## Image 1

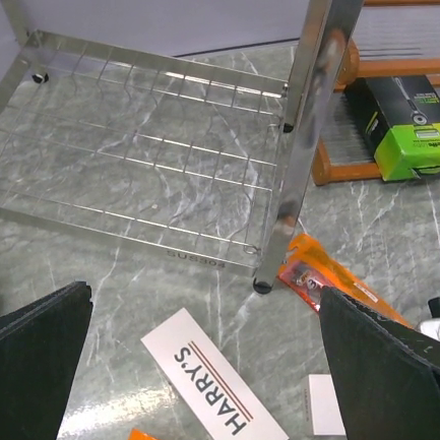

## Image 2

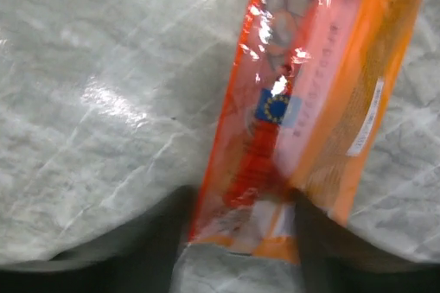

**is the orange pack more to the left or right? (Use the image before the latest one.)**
Right

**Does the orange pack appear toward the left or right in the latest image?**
Right

